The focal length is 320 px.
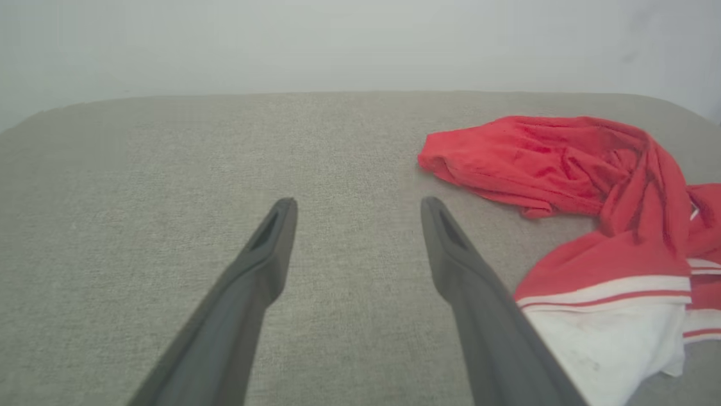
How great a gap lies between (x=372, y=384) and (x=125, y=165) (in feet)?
0.976

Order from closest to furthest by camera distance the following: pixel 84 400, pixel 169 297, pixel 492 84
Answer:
pixel 84 400 → pixel 169 297 → pixel 492 84

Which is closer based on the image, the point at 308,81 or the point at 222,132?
the point at 222,132

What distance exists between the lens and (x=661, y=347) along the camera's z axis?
0.172 meters

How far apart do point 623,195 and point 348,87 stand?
1.651 feet

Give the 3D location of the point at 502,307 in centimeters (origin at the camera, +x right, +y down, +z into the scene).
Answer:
(3.0, 2.2, 6.5)

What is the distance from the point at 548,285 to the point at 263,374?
188 millimetres

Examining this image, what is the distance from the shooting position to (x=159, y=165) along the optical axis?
0.302 meters

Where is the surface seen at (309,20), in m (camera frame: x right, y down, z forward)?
(-0.091, -0.321, 0.530)

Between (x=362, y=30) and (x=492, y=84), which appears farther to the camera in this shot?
(x=492, y=84)

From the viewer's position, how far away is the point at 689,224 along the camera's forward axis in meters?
0.240

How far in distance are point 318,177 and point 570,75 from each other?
0.696 meters

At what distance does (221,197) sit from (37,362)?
152 millimetres

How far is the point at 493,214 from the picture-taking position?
273 mm

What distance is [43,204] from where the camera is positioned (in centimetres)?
26.2

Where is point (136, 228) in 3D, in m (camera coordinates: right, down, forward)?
(-0.176, 0.019, 0.247)

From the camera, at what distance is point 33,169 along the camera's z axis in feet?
0.977

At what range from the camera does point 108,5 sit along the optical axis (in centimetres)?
47.3

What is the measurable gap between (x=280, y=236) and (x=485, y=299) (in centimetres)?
5.4

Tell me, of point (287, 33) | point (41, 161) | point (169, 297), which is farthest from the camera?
point (287, 33)

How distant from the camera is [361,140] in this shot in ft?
1.135

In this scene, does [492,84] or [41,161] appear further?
[492,84]

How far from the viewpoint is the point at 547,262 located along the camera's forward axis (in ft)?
0.746
